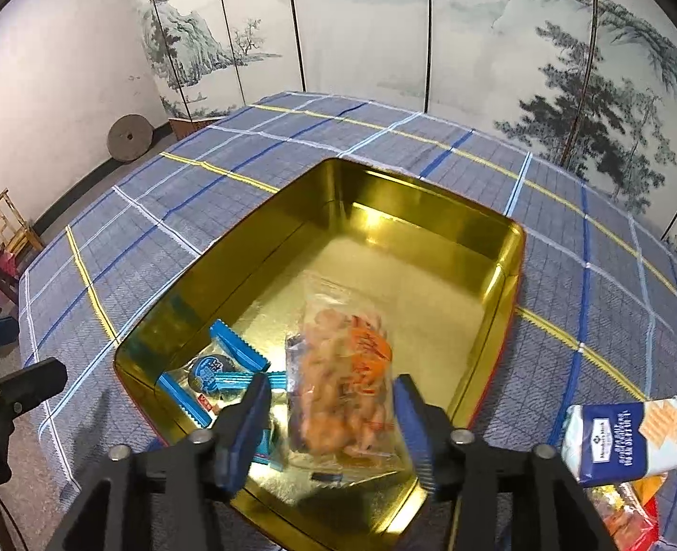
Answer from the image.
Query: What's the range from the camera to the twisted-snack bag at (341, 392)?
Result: Approximately 11.7 centimetres
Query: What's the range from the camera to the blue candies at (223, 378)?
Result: Approximately 14.8 centimetres
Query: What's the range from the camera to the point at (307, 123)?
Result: Approximately 43.4 centimetres
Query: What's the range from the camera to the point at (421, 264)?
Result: Approximately 22.4 centimetres
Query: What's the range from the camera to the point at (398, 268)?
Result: Approximately 22.4 centimetres
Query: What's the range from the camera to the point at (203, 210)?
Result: Approximately 29.1 centimetres
